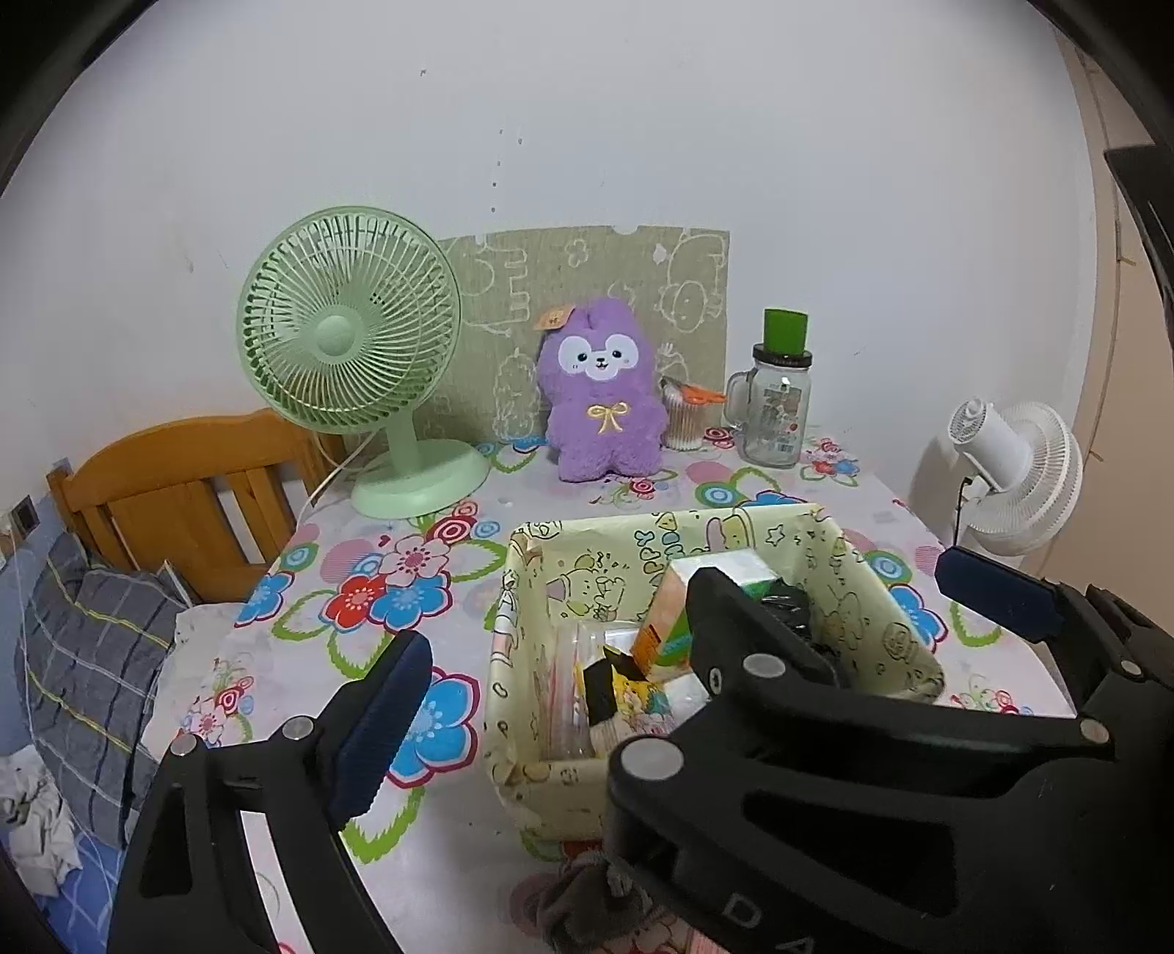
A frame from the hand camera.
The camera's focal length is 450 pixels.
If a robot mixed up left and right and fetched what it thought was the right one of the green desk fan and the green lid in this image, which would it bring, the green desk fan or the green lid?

the green desk fan

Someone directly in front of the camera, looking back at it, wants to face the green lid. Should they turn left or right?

left

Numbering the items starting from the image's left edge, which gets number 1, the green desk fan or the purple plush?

the green desk fan

